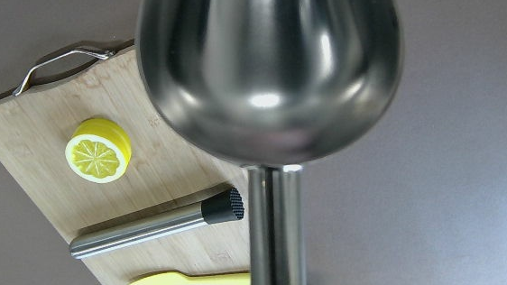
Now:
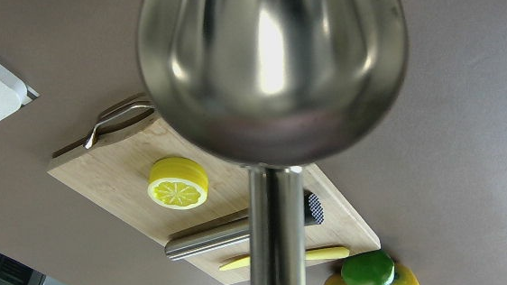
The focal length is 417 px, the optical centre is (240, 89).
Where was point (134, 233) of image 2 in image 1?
[42, 228]
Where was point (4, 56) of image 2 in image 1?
out of view
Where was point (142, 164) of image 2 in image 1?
[68, 123]
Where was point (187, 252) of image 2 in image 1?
[93, 249]
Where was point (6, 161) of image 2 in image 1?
out of view
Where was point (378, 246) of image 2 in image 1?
hidden
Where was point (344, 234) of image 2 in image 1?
hidden
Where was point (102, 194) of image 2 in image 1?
[17, 158]
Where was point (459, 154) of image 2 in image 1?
[384, 167]
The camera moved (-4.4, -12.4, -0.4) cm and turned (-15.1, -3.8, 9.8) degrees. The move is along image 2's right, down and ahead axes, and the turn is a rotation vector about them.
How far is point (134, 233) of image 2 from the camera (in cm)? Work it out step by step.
Same point in image 1: (42, 228)
Lens distortion: small
Corrected for the turn = (42, 228) rotated by (15.1, 3.8, -9.8) degrees = (100, 138)
Shift in y = 138 − 233 = -95 px
Pixels from centre = 138 − 89 = 49 px
Depth = (focal length × move down − pixels from centre × move ahead) / shift = (417 × (-12.4) − 49 × (-0.4)) / (-95) = (-5170.8 − (-19.6)) / (-95) = -5151.2 / (-95) = 54.2 cm
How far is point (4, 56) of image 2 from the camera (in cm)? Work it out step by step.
Same point in image 1: out of view, so can't triangulate
Estimated depth ≈ 35.1 cm
